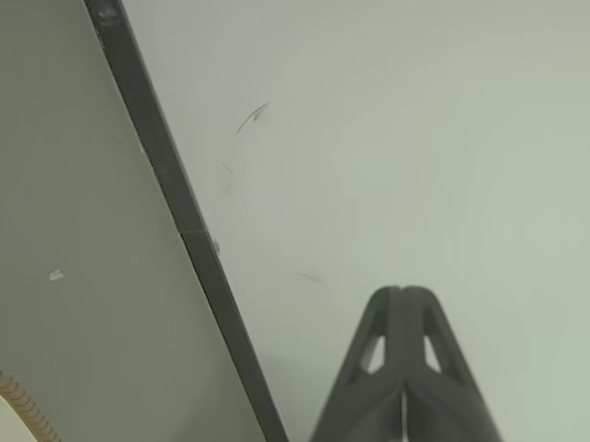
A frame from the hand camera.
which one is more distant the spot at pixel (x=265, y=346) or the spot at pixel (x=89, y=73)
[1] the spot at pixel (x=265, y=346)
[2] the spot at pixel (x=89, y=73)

1

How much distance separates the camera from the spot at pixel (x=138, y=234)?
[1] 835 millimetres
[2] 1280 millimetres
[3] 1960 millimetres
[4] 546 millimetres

1

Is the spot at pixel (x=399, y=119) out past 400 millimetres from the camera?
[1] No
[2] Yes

2

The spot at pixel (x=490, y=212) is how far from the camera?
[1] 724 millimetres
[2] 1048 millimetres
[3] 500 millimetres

1

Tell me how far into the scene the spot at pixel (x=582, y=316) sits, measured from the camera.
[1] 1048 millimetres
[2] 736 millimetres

2

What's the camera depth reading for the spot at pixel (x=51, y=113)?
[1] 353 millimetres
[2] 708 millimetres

2

